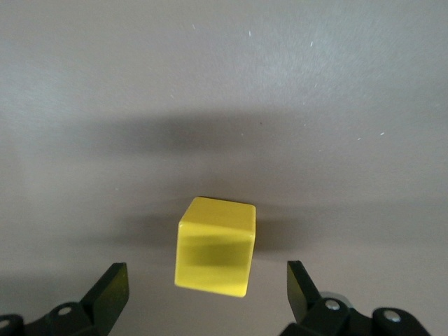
In the real world, how wide is the block? Tell me briefly.
Answer:
Maybe 0.050m.
Estimate the distance between the camera and the block. Tell me briefly.
Answer:
Estimated at 0.178m.
